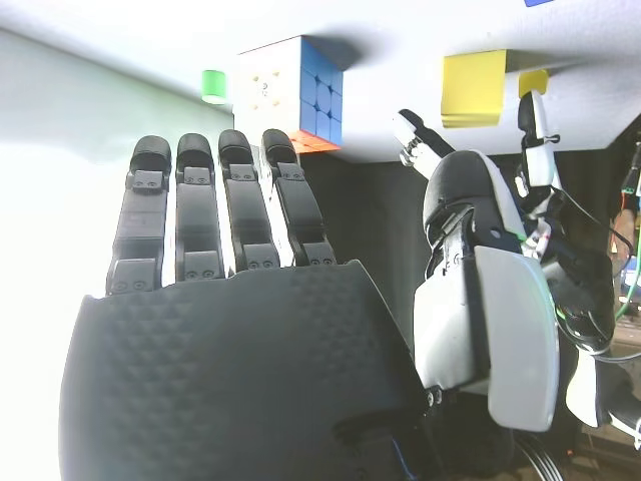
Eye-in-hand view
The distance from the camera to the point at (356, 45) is 35.8 centimetres.
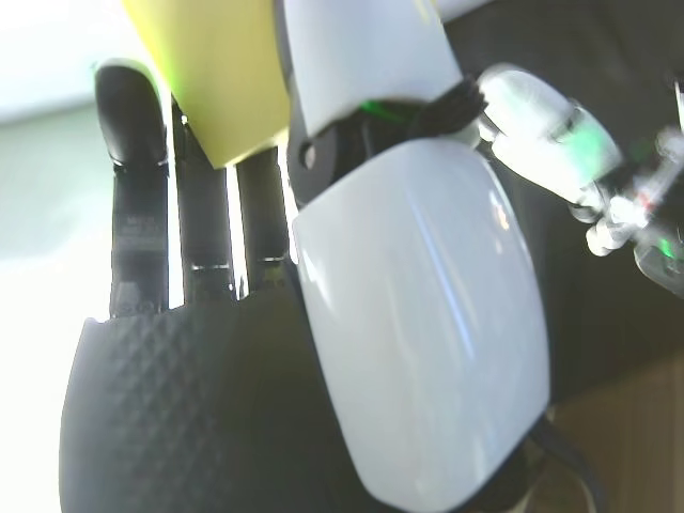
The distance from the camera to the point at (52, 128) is 35.1 centimetres.
